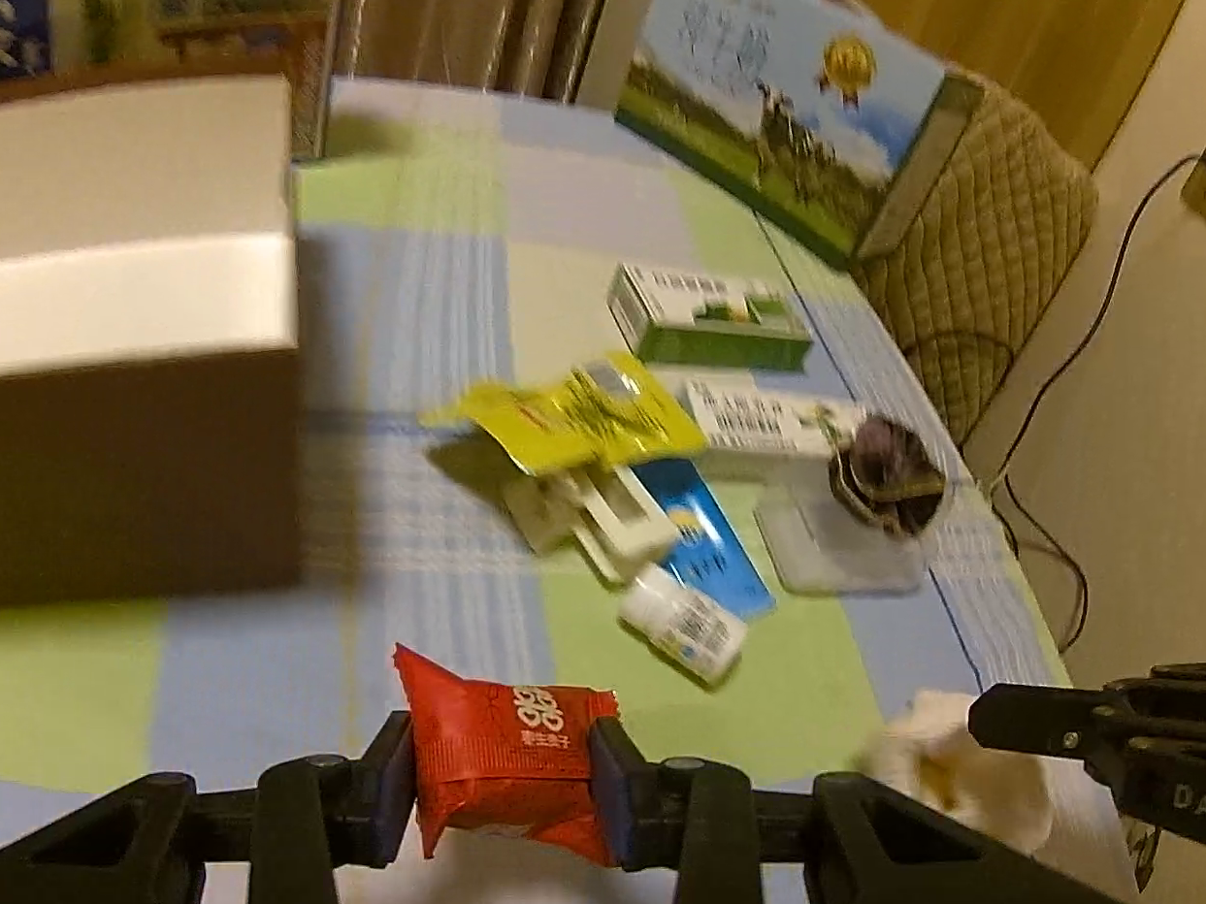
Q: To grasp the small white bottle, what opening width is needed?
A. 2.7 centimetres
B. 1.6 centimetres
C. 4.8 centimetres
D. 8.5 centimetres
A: A.
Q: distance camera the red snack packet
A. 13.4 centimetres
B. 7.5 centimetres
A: A.
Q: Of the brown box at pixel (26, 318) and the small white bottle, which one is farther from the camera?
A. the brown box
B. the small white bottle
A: A.
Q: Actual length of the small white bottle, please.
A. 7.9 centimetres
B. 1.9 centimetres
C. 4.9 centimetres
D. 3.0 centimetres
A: C.
